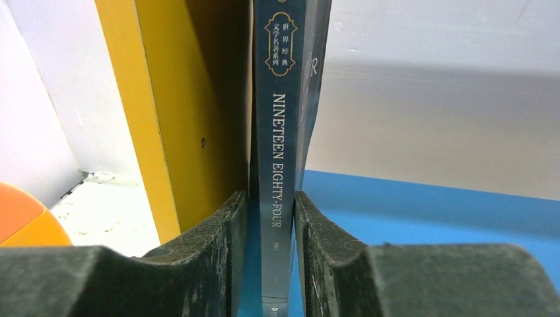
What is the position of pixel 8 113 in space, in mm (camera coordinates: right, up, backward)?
(-404, 70, -419)

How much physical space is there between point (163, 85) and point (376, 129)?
1.188 ft

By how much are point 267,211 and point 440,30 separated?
328mm

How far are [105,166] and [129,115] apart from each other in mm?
534

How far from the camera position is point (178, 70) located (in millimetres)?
107

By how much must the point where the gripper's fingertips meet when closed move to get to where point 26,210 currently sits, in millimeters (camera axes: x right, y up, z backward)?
(-184, -19, -62)

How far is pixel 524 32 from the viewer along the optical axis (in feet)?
1.044

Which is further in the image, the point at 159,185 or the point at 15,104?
the point at 15,104

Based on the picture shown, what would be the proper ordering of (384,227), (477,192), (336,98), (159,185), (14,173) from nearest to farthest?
(159,185), (384,227), (477,192), (336,98), (14,173)

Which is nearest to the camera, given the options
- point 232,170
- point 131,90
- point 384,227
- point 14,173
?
point 131,90

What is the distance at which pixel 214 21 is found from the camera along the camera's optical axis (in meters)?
0.129

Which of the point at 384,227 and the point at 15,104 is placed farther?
the point at 15,104

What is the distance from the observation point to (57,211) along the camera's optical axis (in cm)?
45.7

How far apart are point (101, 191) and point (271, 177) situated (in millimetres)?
497

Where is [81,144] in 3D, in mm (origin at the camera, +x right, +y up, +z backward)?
(-373, 29, -526)

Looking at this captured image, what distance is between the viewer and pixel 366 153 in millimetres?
437

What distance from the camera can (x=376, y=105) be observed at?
395 millimetres

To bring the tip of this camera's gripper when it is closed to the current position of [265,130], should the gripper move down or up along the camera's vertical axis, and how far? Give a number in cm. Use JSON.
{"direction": "up", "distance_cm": 2.9}

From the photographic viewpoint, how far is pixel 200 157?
0.139 m

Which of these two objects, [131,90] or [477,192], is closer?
[131,90]

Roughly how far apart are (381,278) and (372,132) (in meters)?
0.407

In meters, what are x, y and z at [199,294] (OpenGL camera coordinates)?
(-0.018, -0.029, -0.061)

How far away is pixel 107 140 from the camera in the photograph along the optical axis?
20.05 inches

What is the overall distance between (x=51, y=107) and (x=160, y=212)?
0.509 metres

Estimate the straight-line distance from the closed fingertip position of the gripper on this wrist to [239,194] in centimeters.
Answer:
1.9

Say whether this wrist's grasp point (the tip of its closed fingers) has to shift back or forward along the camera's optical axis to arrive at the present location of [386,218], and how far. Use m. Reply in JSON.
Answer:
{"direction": "forward", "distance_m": 0.134}

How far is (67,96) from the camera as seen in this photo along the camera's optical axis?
0.469 m
